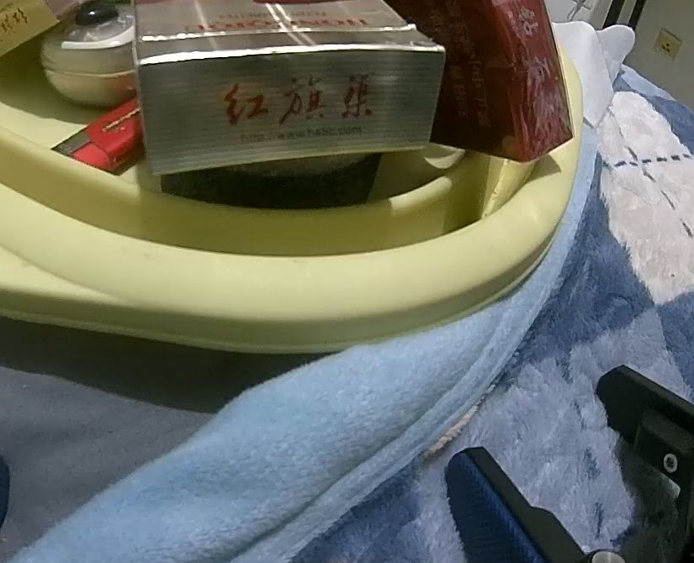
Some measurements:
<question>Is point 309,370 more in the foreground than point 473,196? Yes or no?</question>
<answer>Yes.</answer>
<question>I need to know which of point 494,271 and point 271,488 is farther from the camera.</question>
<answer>point 494,271</answer>
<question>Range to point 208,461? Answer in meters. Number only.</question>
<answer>0.090</answer>
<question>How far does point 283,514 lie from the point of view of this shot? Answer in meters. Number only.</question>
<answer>0.095</answer>
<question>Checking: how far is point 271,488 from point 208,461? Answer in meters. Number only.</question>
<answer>0.013</answer>
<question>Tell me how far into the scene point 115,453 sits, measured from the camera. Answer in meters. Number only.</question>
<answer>0.103</answer>
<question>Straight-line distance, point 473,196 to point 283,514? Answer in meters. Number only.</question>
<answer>0.100</answer>
